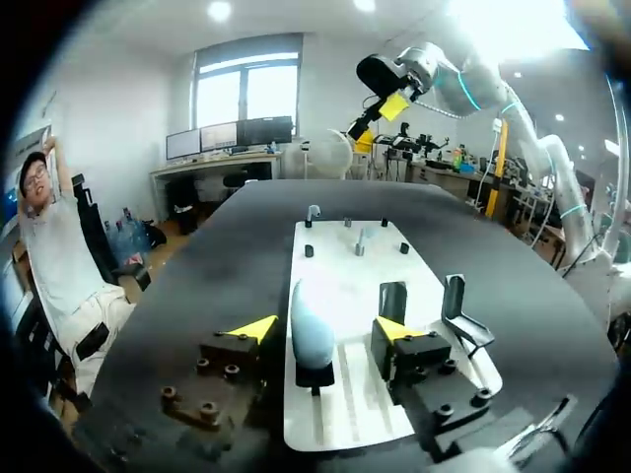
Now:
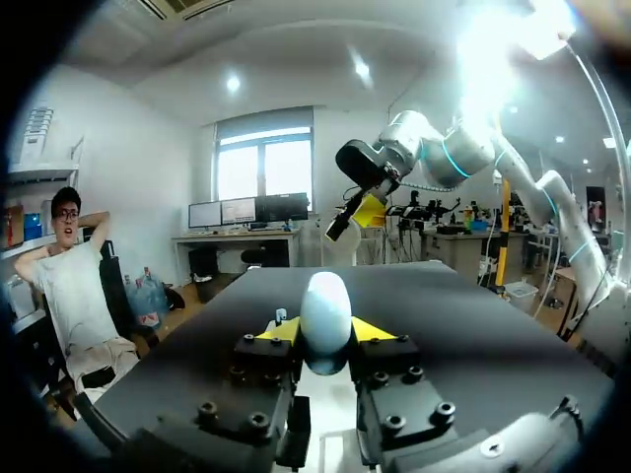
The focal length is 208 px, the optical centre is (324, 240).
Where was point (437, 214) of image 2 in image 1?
[426, 148]
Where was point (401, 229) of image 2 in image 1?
[387, 158]
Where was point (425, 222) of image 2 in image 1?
[414, 153]
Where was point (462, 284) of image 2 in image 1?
[467, 211]
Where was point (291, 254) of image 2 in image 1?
[274, 176]
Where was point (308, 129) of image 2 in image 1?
[295, 55]
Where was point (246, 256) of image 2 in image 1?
[228, 181]
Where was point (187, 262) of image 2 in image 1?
[166, 194]
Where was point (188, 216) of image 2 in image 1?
[166, 147]
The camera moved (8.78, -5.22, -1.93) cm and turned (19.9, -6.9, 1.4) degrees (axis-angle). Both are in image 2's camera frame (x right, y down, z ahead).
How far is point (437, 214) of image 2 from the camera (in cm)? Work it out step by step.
In image 1: (426, 148)
Lens distortion: too large to triangulate
Depth by eye ≈ 166.8 cm
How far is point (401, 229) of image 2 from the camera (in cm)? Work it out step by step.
In image 1: (387, 158)
Lens distortion: too large to triangulate
Depth by eye ≈ 217.1 cm
